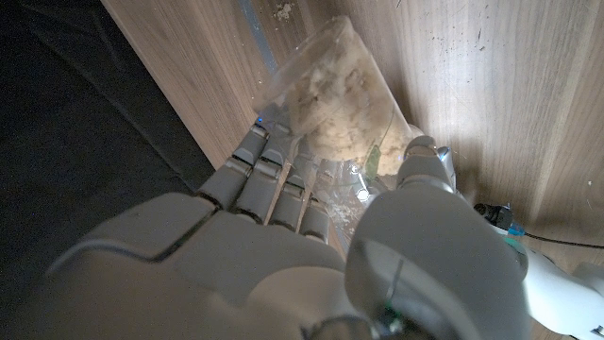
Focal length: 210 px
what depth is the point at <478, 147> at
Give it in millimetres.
317 millimetres
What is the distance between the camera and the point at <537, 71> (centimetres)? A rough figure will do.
25 centimetres
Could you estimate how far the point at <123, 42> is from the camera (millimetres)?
397 millimetres
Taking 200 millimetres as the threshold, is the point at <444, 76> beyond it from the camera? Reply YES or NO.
YES
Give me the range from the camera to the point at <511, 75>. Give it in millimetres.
255 millimetres
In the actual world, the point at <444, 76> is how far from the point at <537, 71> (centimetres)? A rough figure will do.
9 centimetres
